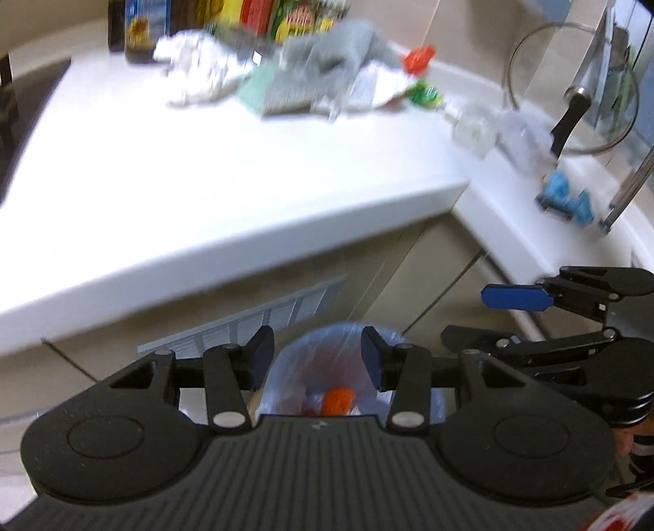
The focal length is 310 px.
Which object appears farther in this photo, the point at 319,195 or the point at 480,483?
the point at 319,195

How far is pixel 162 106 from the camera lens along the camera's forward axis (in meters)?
0.23

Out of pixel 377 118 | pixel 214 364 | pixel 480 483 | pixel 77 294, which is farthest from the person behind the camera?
pixel 377 118

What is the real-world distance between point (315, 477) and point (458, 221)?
306 mm

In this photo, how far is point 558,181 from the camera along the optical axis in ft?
0.93

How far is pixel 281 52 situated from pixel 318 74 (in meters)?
0.10

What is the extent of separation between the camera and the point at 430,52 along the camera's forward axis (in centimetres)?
33.4

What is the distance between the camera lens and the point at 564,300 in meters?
0.15

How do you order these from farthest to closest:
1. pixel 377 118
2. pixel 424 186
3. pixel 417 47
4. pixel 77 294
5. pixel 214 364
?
pixel 417 47 > pixel 377 118 > pixel 424 186 > pixel 77 294 > pixel 214 364

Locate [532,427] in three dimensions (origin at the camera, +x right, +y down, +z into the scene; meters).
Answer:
(0.047, 0.037, 0.047)

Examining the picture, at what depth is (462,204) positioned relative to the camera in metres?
0.27

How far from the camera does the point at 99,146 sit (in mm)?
179

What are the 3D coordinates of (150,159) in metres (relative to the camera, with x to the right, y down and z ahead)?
(-0.117, -0.068, 0.180)

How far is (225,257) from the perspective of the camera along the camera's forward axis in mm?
164

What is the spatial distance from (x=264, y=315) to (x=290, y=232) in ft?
0.51

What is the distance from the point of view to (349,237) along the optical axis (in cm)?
21.7

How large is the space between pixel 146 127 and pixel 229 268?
144 millimetres

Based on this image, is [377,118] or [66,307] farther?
[377,118]

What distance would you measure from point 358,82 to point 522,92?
2.083ft

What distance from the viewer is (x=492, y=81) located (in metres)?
0.49

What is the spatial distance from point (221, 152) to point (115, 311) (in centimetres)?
12.6

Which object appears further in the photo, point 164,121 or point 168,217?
point 164,121

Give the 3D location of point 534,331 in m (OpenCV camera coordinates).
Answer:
(0.211, 0.072, 0.240)
